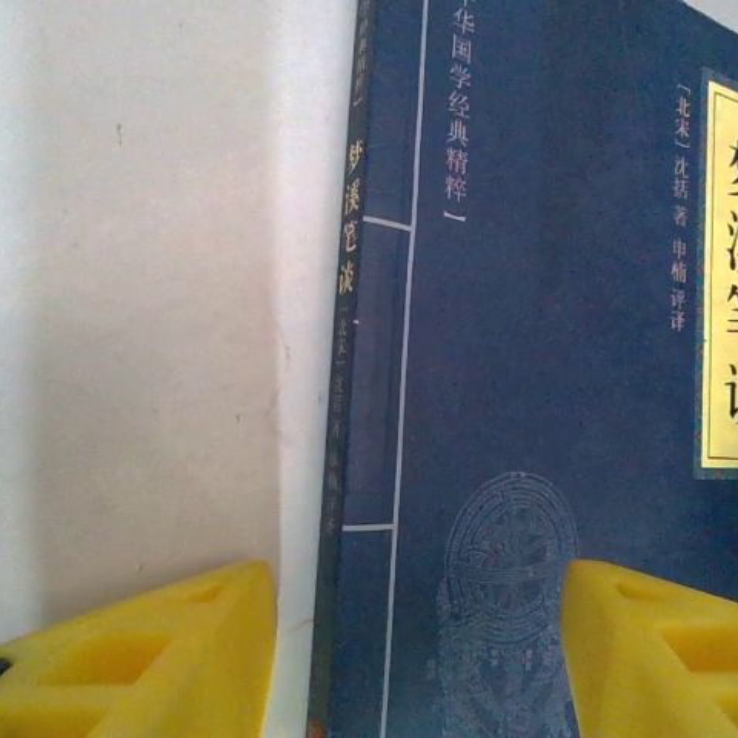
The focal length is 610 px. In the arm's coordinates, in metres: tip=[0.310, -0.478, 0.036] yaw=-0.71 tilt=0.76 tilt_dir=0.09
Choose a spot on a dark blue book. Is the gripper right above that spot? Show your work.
Dark blue book: at (577, 308)
Where the gripper would land: (404, 587)
Offset right in the image ≈ 0.038 m
Offset up in the image ≈ 0.047 m
Image right, in the arm's axes = (cos(yaw), sin(yaw)) = (cos(-0.71), sin(-0.71)) = (0.758, -0.652)
Image up, in the arm's axes = (-sin(yaw), cos(yaw)) = (0.652, 0.758)
Move = offset right × image right + offset up × image up = 0.038 × (0.758, -0.652) + 0.047 × (0.652, 0.758) = (0.059, 0.011) m
Goal = tip + move = (0.310, -0.478) + (0.059, 0.011) = (0.369, -0.467) m
Distance to move = √(0.059² + 0.011²) = 0.060 m
Lined up (within 0.02 m)? 0.060 ≥ 0.02, so no
